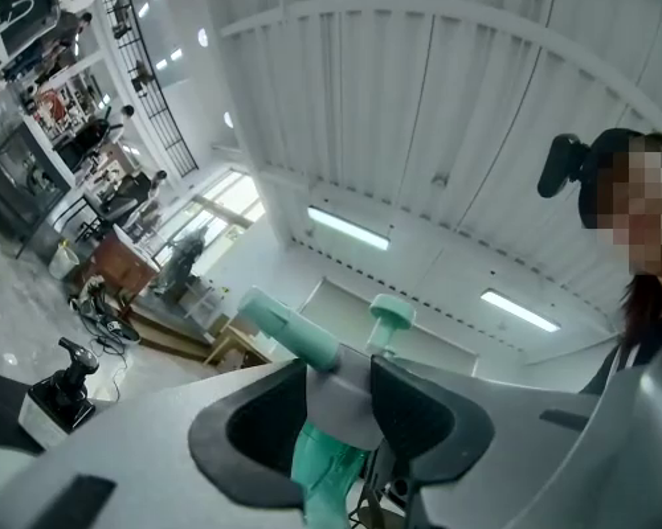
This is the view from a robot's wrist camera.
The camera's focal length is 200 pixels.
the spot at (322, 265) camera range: 419.5 centimeters.
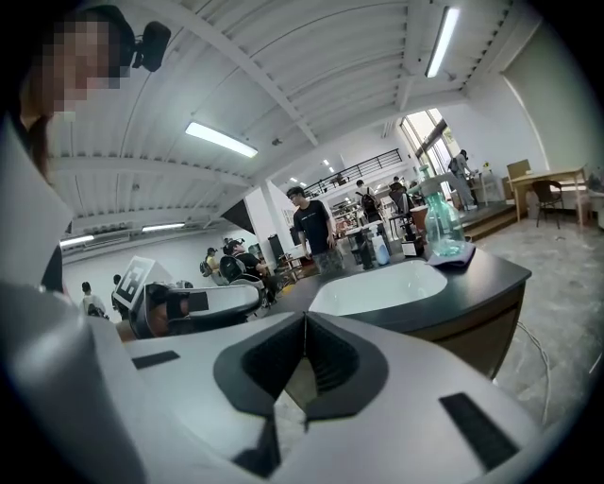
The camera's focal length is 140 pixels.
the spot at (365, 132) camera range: 560.3 centimeters.
